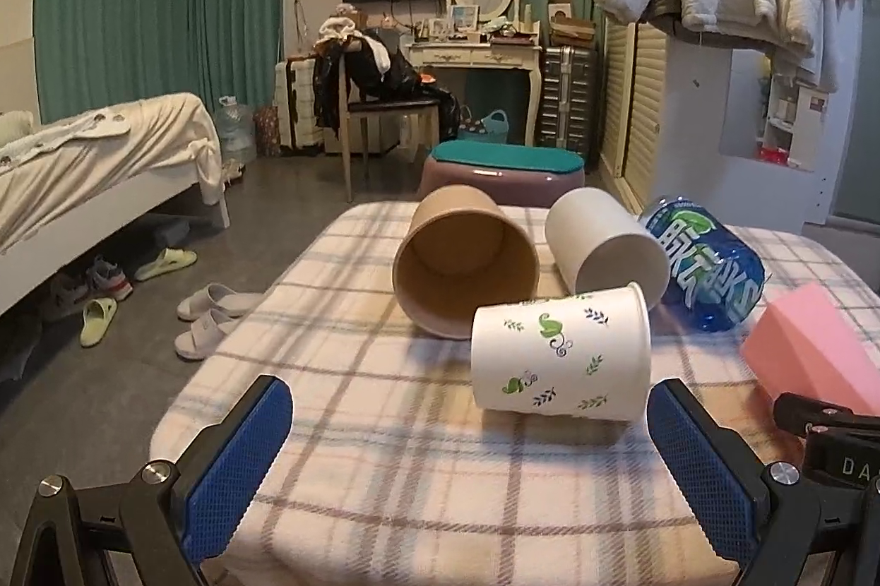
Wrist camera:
1. What's the minimum gripper opening that fits around the white cup located at (568, 355)?
5.5 centimetres
2. How much does the white cup located at (568, 355) measure along its longest side?
8.1 centimetres
3. What's the distance from my viewpoint to the brown paper cup located at (462, 256)?
32.7 centimetres
4. camera to the blue jar distance pls
25.5 centimetres
5. Looking at this photo, what's the depth of the white cup located at (568, 355)?
18.5 centimetres
